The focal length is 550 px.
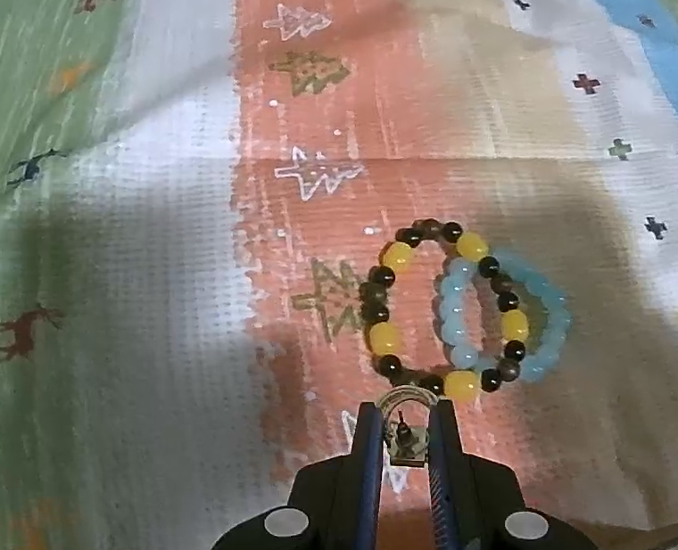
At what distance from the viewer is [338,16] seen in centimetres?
33.8

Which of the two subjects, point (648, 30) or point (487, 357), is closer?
point (487, 357)

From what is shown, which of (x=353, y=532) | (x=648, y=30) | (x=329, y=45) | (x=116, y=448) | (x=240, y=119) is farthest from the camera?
(x=648, y=30)

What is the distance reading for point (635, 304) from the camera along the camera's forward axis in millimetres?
256

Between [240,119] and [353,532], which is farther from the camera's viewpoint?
[240,119]

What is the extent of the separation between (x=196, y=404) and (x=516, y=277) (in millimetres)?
155

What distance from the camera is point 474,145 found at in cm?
29.3

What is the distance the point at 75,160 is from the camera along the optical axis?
0.235 metres

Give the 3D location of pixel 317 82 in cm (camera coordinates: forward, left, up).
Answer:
(28.7, 1.4, 10.5)

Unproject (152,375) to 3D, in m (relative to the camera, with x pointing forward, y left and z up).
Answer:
(0.208, 0.075, -0.039)

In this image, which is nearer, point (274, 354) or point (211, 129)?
point (274, 354)

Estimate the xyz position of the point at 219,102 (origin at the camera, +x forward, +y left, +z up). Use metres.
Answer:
(0.267, 0.063, 0.087)

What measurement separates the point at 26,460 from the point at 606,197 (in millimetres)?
321

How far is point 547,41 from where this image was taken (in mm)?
360

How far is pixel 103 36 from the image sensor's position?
0.300 meters

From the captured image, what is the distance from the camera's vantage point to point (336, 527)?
0.080 metres

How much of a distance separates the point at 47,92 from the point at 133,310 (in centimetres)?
15.5

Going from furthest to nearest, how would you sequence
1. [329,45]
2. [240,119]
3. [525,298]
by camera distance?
[329,45] > [240,119] > [525,298]

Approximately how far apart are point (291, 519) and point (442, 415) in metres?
0.045

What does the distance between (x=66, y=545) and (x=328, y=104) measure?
0.806 ft

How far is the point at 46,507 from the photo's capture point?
17.4cm

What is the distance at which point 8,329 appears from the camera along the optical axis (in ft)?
0.680

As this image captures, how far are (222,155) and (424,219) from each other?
10.4cm
